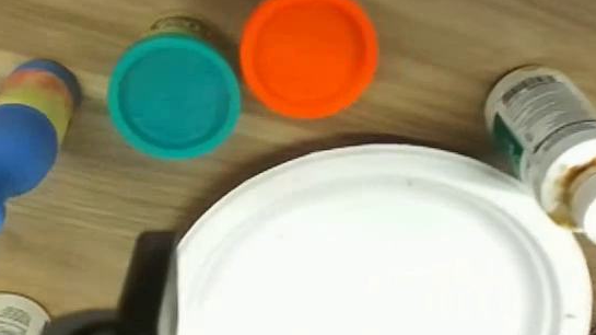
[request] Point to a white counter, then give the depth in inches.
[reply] I don't see the white counter anywhere in the frame.
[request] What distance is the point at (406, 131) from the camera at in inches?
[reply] Approximately 15.0 in
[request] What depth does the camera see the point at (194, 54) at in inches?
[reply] Approximately 11.7 in
